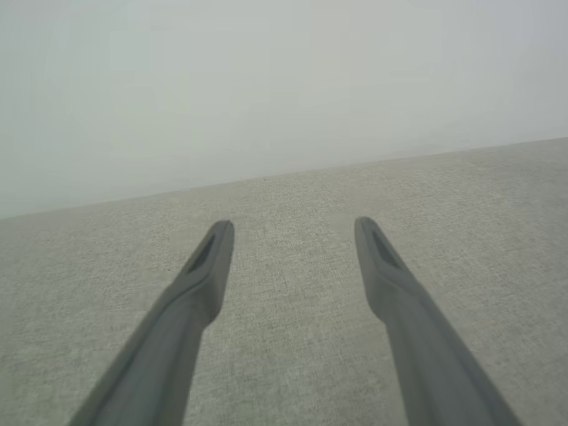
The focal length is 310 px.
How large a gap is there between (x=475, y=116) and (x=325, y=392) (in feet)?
1.967

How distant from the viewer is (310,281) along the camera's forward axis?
20.9 centimetres

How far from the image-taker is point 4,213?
1.656 feet

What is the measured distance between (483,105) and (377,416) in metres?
0.606

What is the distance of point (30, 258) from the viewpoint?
0.262m

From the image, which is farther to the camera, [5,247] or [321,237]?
[5,247]

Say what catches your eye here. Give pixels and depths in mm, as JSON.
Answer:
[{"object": "bare pale wall", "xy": [222, 85], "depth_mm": 458}]

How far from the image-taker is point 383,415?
13.6cm

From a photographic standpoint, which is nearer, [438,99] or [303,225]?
[303,225]

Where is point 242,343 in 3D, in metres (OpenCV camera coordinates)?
(-0.023, 0.073, 0.173)

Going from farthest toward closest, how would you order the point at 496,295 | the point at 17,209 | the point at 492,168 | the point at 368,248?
the point at 17,209
the point at 492,168
the point at 496,295
the point at 368,248

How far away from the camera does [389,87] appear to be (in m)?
0.497

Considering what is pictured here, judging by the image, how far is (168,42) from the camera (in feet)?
1.375

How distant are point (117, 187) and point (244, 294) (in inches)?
15.83

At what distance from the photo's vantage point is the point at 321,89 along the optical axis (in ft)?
1.577

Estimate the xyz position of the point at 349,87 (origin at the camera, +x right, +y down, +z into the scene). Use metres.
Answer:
(0.107, -0.205, 0.487)

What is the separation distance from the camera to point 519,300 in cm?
17.9

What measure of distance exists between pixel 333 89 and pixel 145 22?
0.916ft
